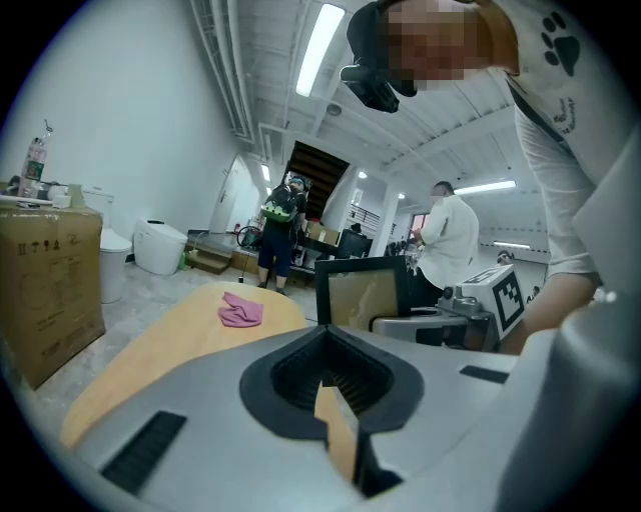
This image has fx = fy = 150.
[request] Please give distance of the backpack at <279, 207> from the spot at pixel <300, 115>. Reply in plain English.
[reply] That's roughly 200 centimetres.
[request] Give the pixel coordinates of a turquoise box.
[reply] I'd need a view that shows the turquoise box, and this one doesn't.
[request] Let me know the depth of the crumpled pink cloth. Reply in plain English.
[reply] I'd estimate 49 centimetres.
